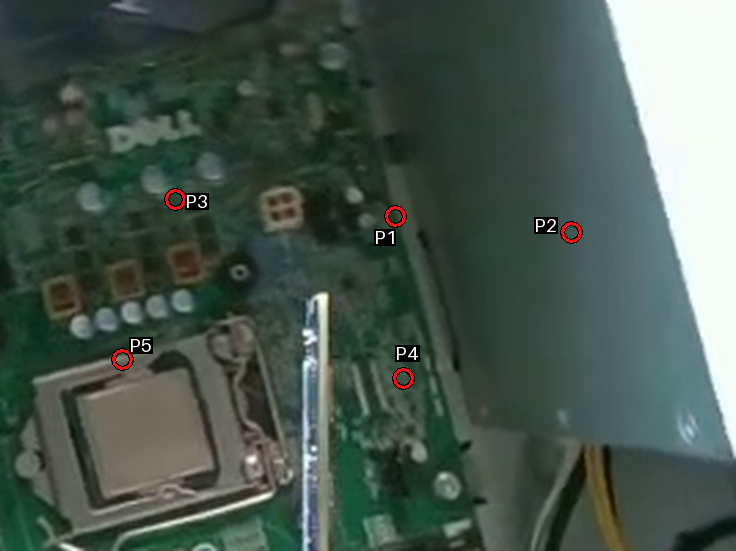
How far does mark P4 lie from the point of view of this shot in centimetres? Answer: Roughly 32.6 cm.
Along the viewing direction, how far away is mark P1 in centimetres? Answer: Somewhere near 33.1 cm.
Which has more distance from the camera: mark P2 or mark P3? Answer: Mark P3 is farther.
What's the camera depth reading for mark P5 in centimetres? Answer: It's roughly 30.4 cm from the lens.
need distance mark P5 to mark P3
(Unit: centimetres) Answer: Approximately 4.9 cm.
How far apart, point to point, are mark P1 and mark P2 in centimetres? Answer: About 10.3 cm, straight-line.
